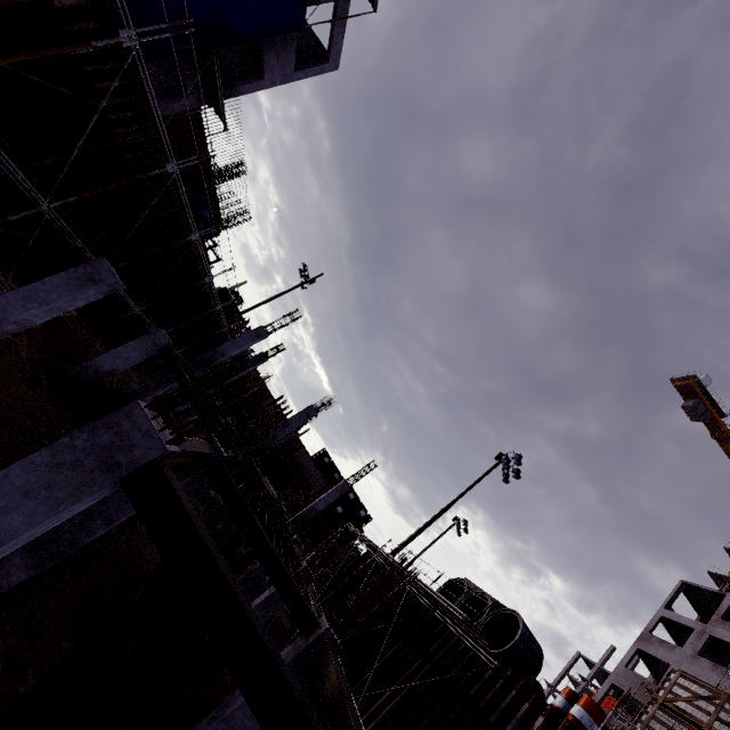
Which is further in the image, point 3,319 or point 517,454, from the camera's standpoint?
point 517,454

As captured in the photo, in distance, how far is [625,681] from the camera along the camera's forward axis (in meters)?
30.9

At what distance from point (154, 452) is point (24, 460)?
107 cm

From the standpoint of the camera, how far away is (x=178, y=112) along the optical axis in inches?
699

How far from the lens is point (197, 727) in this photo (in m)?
7.46

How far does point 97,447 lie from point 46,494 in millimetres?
541

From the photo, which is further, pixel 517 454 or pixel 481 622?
pixel 517 454

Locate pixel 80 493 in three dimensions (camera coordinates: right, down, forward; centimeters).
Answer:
(-265, 119, 340)

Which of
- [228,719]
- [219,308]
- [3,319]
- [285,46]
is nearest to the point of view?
[228,719]

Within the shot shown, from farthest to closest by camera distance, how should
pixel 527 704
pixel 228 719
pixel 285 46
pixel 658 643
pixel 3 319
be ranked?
pixel 658 643 > pixel 285 46 > pixel 527 704 > pixel 3 319 > pixel 228 719

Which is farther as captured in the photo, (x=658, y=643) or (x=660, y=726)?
(x=658, y=643)

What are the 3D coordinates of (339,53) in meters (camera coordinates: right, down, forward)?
(-1.41, -17.11, 20.02)

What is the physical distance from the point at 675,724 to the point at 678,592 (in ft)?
133

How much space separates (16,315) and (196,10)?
12.6 m

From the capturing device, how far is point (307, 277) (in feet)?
121

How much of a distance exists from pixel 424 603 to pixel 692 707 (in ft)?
27.5

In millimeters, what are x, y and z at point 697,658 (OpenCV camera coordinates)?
(26702, 23587, 29312)

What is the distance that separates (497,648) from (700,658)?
31.1m

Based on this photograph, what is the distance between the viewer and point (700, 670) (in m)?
28.5

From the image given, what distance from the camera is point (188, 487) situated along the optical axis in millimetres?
12406

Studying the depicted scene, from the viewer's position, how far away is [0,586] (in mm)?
6855

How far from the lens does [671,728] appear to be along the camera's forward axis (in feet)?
23.0

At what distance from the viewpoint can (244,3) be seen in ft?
44.9
